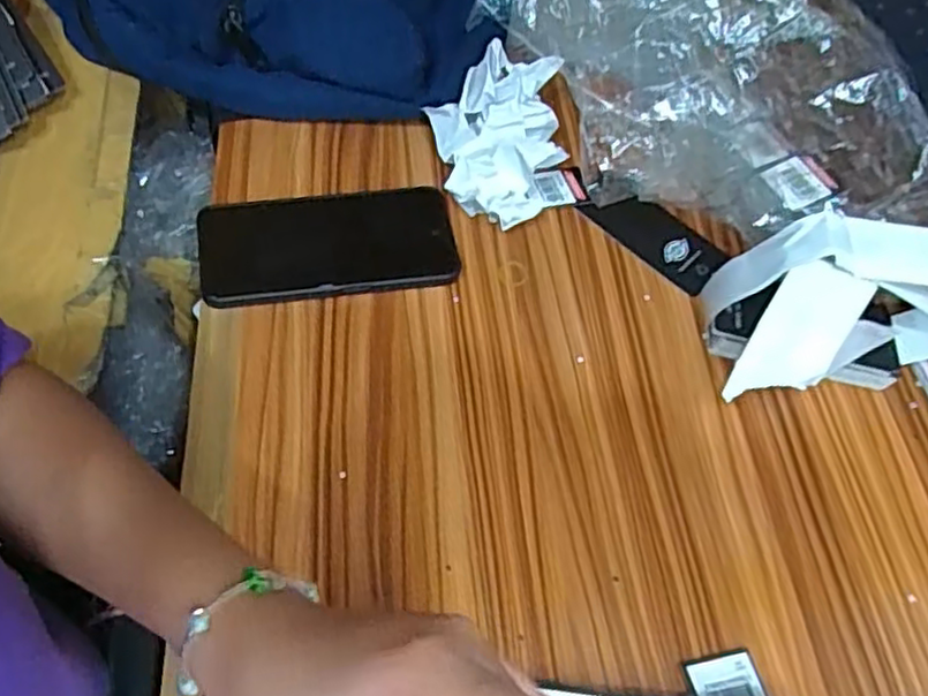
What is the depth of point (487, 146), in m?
0.51
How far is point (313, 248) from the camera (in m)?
0.50
